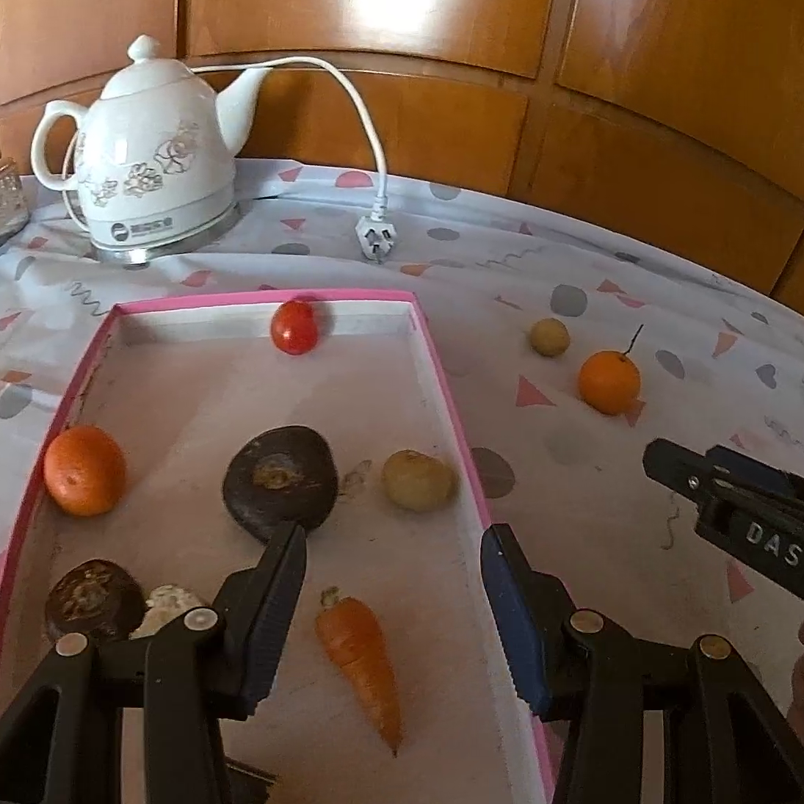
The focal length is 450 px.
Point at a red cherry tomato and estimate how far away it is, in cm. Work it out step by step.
Location: (294, 330)
Opposite edges: (288, 301), (298, 355)
Size in pixels = sqrt((298 - 288)**2 + (355 - 301)**2) = 55 px
True size ~ 3.0 cm
Distance from the camera = focal length * true size / size in pixels = 450 * 3.0 / 55 = 24.5 cm
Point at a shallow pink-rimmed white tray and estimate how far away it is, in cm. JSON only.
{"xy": [189, 377], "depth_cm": 23.3}
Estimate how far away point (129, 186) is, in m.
0.28
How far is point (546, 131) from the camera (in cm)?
37.0
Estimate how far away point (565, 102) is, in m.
0.34
